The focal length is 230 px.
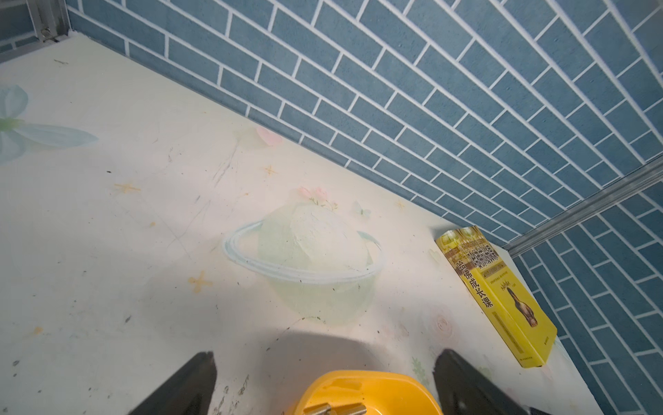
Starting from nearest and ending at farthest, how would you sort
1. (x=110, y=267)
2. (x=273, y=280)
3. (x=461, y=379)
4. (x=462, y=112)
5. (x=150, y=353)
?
1. (x=461, y=379)
2. (x=150, y=353)
3. (x=110, y=267)
4. (x=273, y=280)
5. (x=462, y=112)

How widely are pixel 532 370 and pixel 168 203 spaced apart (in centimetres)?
69.1

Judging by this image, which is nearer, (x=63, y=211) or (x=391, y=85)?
(x=63, y=211)

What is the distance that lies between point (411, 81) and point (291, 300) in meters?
0.42

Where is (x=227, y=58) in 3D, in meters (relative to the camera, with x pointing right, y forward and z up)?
(-0.175, 0.418, 0.275)

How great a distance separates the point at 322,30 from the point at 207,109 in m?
0.24

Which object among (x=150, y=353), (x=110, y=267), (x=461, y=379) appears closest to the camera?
(x=461, y=379)

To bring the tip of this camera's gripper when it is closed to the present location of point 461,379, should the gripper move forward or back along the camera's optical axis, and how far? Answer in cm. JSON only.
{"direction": "back", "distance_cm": 2.2}

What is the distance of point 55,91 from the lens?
292 mm

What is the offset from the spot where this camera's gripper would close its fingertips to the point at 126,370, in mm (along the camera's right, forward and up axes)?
(-157, 89, -60)

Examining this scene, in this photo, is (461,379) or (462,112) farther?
(462,112)

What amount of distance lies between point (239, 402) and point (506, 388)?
0.44 metres

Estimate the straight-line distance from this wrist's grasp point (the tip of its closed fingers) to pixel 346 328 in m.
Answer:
0.22

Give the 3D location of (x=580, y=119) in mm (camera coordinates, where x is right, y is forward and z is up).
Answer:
(546, 495, 204)

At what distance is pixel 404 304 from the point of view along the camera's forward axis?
379 millimetres

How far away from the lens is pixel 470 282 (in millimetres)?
498

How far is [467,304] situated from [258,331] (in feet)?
1.41

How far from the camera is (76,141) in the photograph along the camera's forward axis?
10.58 inches

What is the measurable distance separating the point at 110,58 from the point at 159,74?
63mm

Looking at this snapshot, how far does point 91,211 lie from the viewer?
9.26 inches

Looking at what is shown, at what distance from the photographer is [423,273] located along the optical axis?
0.46m

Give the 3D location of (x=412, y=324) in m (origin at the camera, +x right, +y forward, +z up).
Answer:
(0.138, 0.363, -0.151)

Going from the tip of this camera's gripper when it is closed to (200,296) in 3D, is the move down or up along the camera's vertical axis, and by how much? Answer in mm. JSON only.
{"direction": "down", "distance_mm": 21}

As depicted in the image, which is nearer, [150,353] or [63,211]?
[150,353]

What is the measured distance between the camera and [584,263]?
2.034 feet

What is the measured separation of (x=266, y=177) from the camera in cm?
38.9

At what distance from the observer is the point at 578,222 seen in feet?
2.13
